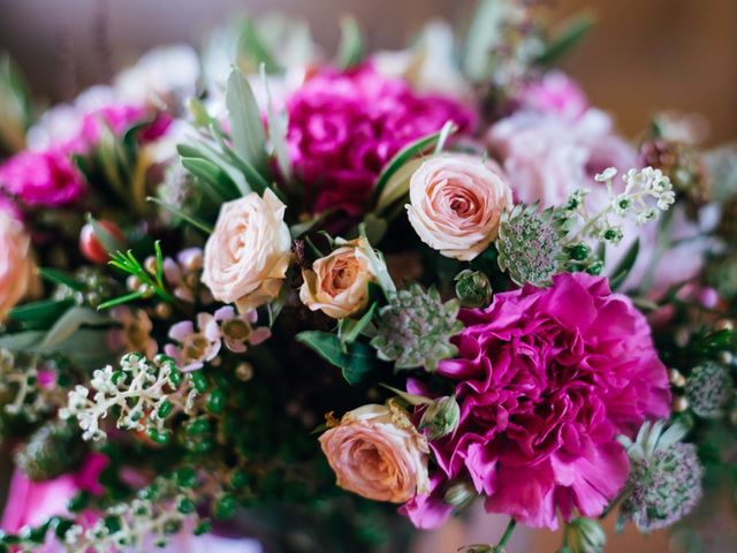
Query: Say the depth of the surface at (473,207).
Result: 32.2 centimetres
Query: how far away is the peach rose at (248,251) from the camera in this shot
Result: 32.2 centimetres
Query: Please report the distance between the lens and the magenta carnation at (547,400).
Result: 32.3 centimetres
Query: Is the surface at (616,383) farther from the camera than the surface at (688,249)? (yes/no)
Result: no
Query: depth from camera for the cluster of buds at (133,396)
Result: 32.6 centimetres
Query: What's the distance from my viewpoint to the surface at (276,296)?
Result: 33.2 centimetres
